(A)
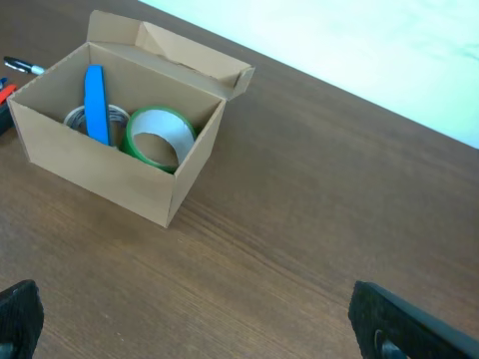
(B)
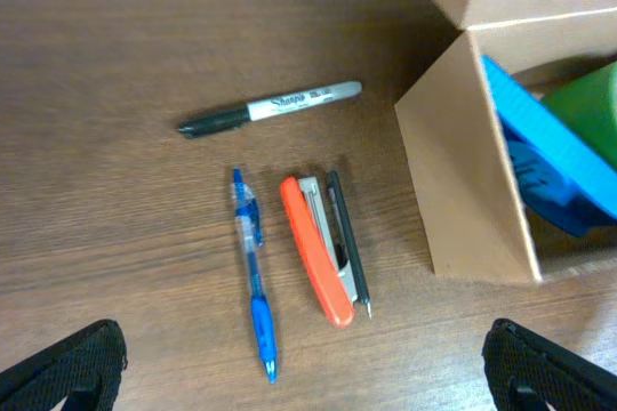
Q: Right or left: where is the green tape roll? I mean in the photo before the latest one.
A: left
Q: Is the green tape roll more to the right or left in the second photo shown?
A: right
